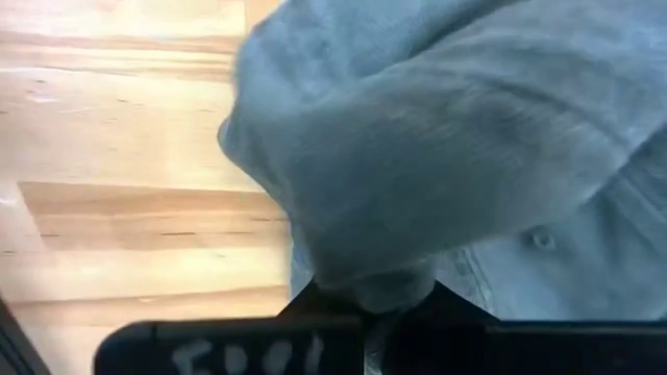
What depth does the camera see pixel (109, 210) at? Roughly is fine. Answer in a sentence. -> The camera is 15 centimeters from pixel (109, 210).
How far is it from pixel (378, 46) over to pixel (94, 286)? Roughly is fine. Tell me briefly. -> Roughly 18 centimeters.
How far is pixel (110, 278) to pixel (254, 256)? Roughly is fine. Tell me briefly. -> Straight line: 8 centimeters.
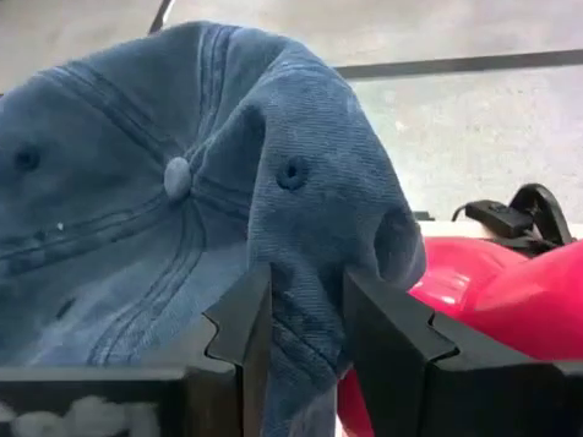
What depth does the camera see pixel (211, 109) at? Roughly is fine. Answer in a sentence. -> The camera is 14 centimeters from pixel (211, 109).
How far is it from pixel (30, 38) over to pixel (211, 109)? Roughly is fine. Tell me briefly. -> Roughly 297 centimeters.
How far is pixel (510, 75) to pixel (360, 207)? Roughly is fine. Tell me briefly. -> Straight line: 168 centimeters.
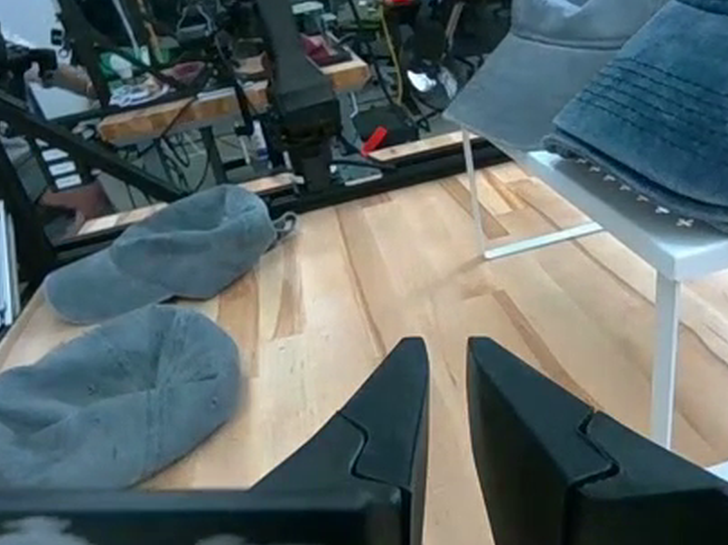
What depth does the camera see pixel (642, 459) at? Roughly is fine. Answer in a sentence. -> The camera is 6 centimeters from pixel (642, 459).
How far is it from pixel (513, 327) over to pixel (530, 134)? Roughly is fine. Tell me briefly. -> Roughly 18 centimeters.
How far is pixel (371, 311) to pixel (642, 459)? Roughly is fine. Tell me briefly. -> Straight line: 47 centimeters.
